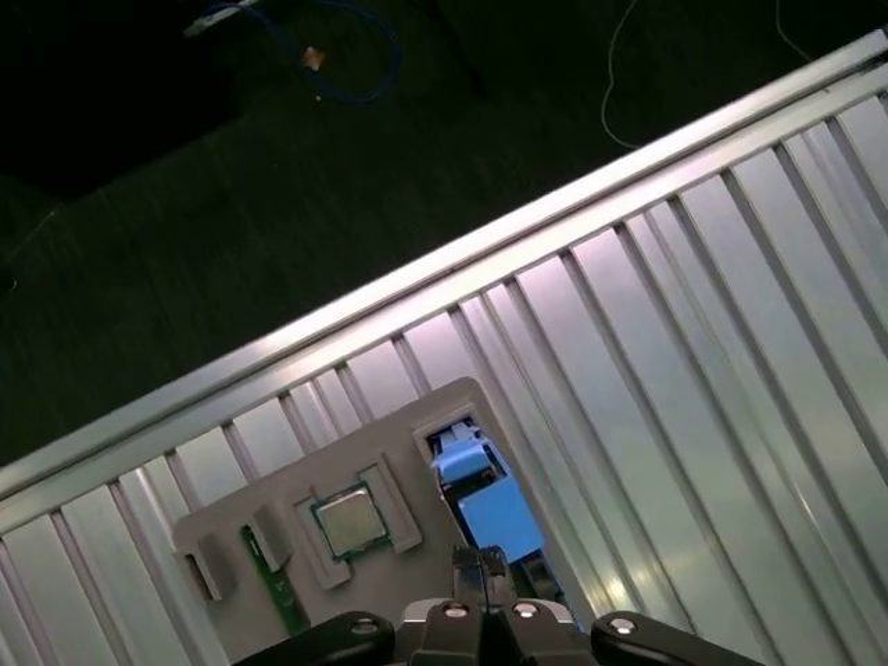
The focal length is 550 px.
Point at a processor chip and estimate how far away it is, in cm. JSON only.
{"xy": [353, 526], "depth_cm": 31.7}
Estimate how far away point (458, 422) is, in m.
0.299
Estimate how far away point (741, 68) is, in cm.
121.7
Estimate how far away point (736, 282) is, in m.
0.350
